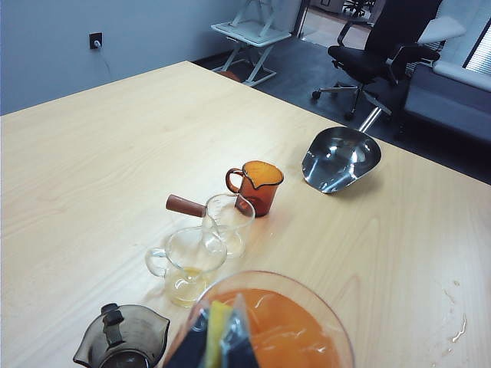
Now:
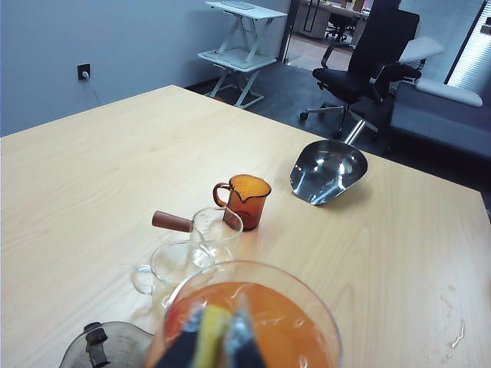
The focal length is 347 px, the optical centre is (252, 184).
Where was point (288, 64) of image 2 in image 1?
[302, 39]
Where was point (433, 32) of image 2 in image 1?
[456, 12]
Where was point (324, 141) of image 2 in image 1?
[337, 128]
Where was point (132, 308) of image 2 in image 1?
[145, 289]
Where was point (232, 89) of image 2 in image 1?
[244, 63]
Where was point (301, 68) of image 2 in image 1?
[316, 44]
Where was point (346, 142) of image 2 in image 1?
[360, 130]
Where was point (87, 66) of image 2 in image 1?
[99, 35]
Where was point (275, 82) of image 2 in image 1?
[288, 58]
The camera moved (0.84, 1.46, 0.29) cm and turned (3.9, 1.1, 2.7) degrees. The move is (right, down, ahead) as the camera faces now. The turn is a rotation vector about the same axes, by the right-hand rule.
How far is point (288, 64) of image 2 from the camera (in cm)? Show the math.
Match in image 1: (302, 39)
Lens distortion: small
Corrected for the turn = (302, 39) rotated by (-3.9, -1.1, -2.7) degrees = (288, 64)
Disparity in x = 288 - 288 = 0 px, too small to triangulate
Depth by eye ≈ 513.7 cm
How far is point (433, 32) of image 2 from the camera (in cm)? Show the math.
Match in image 1: (456, 12)
Lens distortion: small
Corrected for the turn = (456, 12) rotated by (-3.9, -1.1, -2.7) degrees = (434, 33)
Disparity in x = 434 - 433 = 1 px, too small to triangulate
Depth by eye ≈ 437.1 cm
